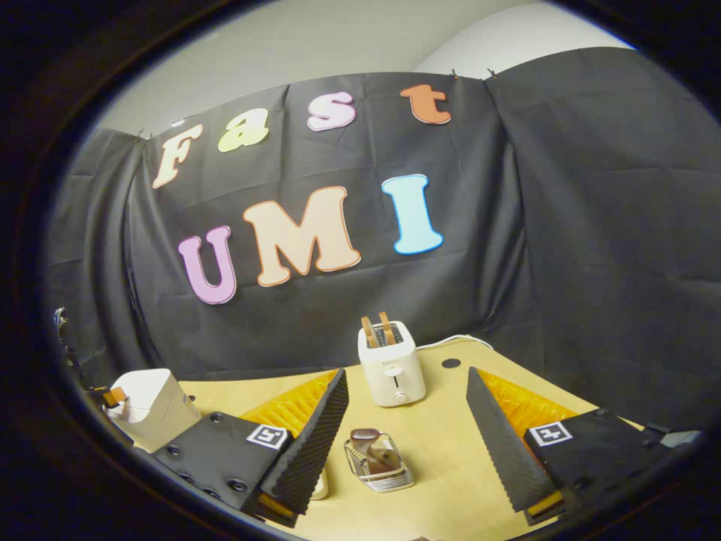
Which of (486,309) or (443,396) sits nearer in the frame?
(443,396)

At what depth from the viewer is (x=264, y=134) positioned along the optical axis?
77.1 centimetres

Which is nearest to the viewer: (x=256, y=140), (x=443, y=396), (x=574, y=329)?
(x=443, y=396)

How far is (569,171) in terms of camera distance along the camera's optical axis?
0.521 m

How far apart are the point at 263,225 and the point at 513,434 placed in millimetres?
856

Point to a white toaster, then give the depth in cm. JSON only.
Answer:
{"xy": [392, 369], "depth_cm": 45.9}

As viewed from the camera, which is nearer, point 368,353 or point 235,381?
point 368,353

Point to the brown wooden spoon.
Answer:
(365, 437)

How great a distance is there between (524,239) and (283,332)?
979mm

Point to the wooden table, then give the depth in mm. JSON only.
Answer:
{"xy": [439, 451], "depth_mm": 307}

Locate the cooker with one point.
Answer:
[152, 404]

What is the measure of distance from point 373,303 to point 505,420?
0.734 meters

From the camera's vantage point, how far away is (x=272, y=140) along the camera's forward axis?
77.4cm

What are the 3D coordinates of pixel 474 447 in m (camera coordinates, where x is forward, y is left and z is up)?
(0.290, -0.185, -0.369)

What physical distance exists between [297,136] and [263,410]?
97.4 cm

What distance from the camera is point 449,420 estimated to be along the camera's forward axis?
38.9 centimetres

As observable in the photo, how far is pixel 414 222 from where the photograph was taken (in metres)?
0.784

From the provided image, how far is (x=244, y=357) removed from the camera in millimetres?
791

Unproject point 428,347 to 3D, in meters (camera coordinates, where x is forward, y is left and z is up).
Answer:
(0.744, -0.219, -0.291)

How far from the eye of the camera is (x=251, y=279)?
2.576 feet

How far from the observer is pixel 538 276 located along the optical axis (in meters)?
0.739

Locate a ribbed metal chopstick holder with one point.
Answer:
(383,470)
